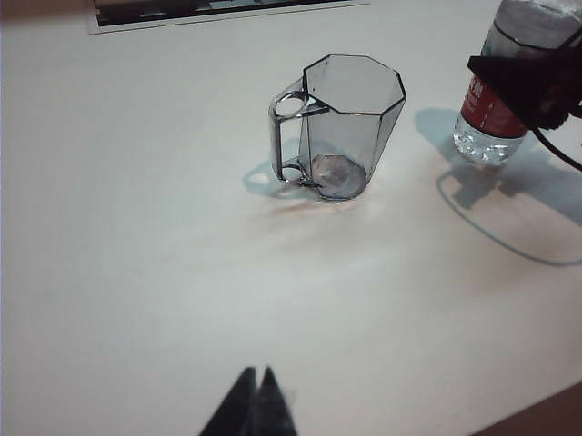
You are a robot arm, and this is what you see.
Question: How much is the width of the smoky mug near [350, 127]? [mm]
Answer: About 98 millimeters.

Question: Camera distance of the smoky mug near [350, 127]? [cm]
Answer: About 30.8 centimeters.

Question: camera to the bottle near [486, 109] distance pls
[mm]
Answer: About 373 millimeters.

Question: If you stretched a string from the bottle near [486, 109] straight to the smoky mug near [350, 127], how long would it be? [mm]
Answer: About 149 millimeters.

